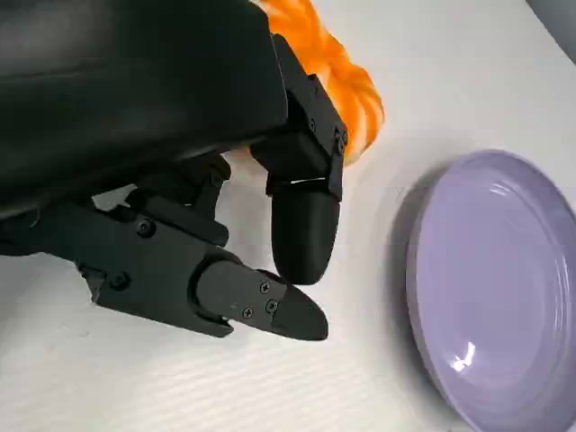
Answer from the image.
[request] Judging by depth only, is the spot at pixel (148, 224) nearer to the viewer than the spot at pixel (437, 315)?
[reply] Yep
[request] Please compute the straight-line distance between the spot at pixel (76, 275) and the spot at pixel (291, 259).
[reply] 9.7 cm
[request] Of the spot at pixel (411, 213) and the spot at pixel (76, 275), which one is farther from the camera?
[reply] The spot at pixel (411, 213)
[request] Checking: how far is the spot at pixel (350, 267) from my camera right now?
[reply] 21.7 cm
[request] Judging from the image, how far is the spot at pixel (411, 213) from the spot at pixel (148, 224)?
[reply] 19.9 cm
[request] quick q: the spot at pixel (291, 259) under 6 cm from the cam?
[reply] Nope
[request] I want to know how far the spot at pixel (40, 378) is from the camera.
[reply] 14.4 cm
